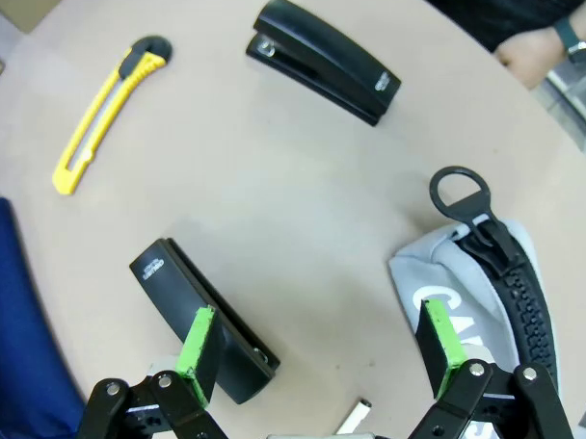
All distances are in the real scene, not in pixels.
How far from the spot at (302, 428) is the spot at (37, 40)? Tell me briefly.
17 inches or so.
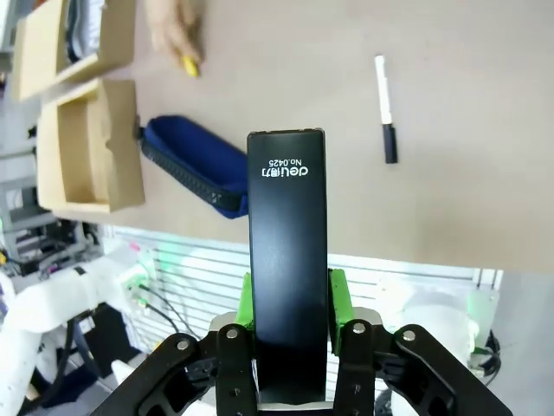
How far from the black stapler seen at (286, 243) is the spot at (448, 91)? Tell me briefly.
13 inches or so.
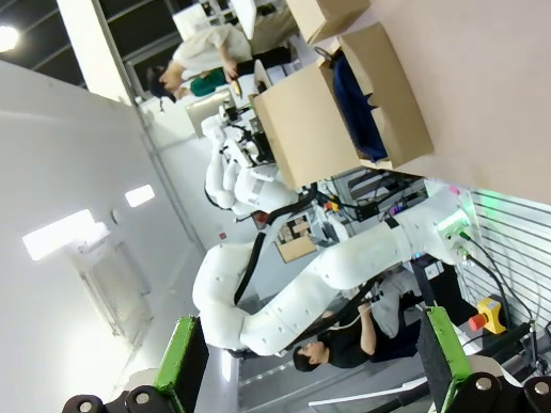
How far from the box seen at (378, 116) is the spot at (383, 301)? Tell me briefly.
92 inches or so.
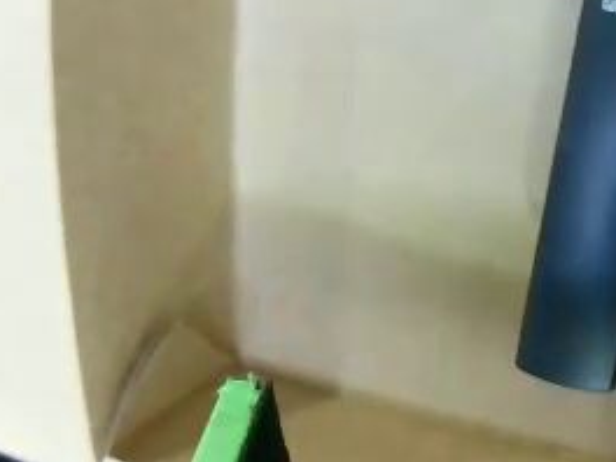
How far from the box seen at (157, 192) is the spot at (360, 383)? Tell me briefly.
4 inches or so.
